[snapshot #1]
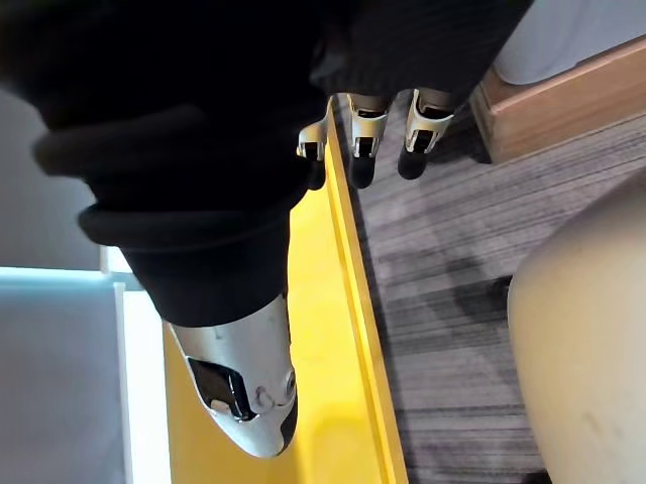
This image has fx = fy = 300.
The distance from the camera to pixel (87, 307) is 34 in.
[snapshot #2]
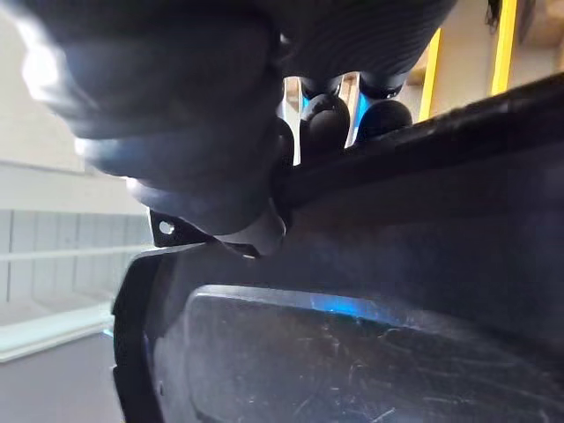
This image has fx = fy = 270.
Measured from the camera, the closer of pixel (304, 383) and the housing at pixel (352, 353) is the housing at pixel (352, 353).
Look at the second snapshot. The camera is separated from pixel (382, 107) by 4 in.
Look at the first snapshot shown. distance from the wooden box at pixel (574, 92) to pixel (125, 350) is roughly 46 in
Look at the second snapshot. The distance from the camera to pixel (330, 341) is 4 in.
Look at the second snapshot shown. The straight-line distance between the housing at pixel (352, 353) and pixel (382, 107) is 4 in.
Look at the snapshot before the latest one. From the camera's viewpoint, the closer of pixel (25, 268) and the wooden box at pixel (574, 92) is the wooden box at pixel (574, 92).
